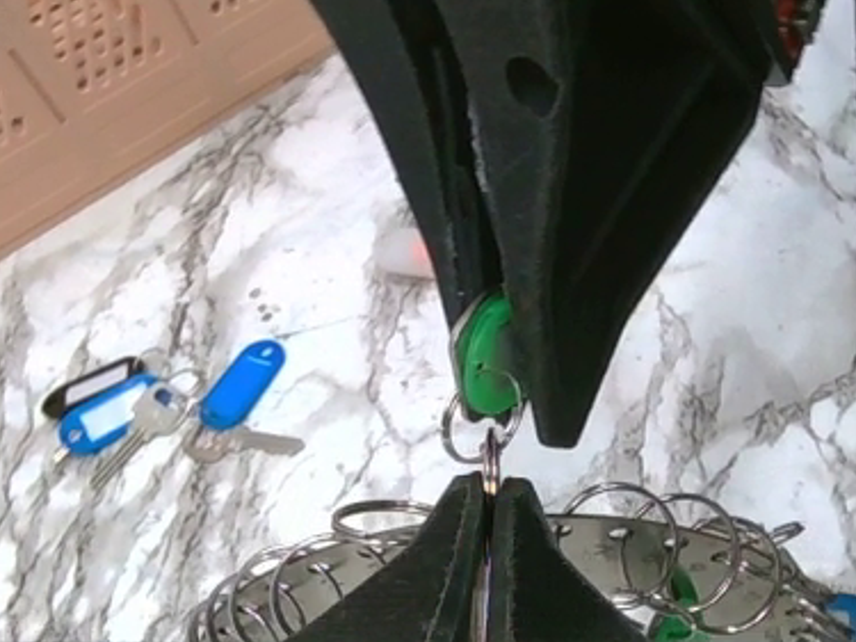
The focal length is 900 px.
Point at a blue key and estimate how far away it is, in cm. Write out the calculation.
Location: (256, 364)
Opposite edges: (210, 427), (274, 341)
Size in pixels = sqrt((274 - 210)^2 + (427 - 341)^2) = 107 px
True size ≈ 4.8 cm
Distance from the camera = focal length * true size / size in pixels = 900 * 4.8 / 107 = 40.4 cm
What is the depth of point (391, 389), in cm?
37.1
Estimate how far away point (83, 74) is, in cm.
45.2
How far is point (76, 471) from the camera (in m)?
0.378
